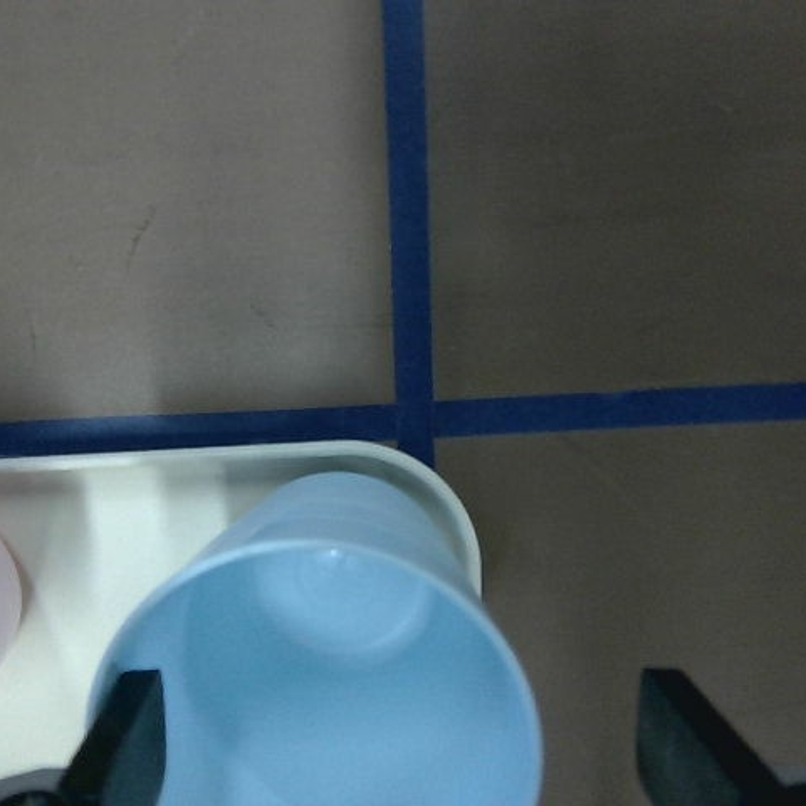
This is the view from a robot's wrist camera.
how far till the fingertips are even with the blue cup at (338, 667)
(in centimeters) 4.7 centimeters.
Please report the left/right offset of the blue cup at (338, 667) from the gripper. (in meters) Left 0.015 meters.
